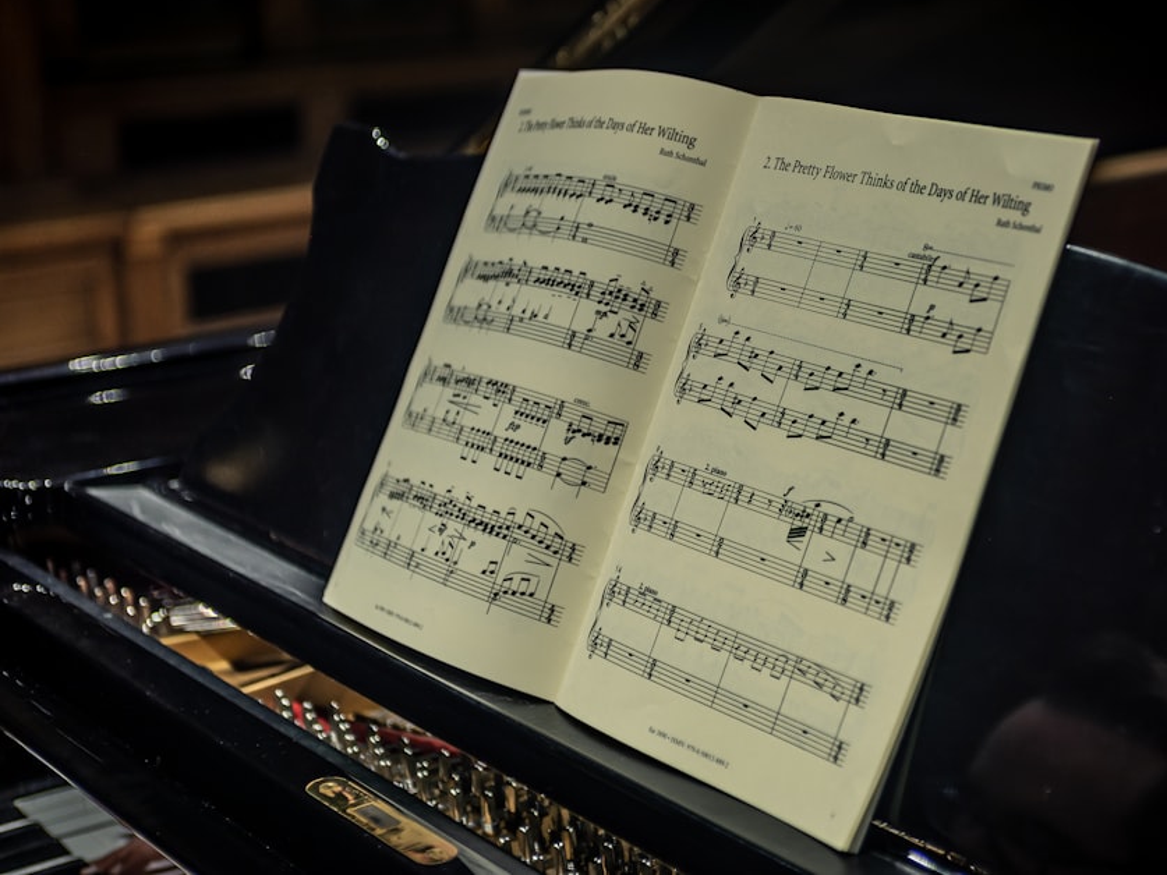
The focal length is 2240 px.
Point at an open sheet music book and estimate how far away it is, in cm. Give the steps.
Pixel: (710, 422)
Edges: (570, 712), (860, 110)
Span in pixels = sqrt((860 - 570)^2 + (712 - 110)^2) = 668 px
Actual span ≈ 29.0 cm
Depth = focal length * actual span / span in pixels = 2240 * 29.0 / 668 = 97.2 cm
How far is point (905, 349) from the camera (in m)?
0.93
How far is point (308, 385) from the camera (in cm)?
114.8
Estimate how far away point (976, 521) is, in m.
0.92
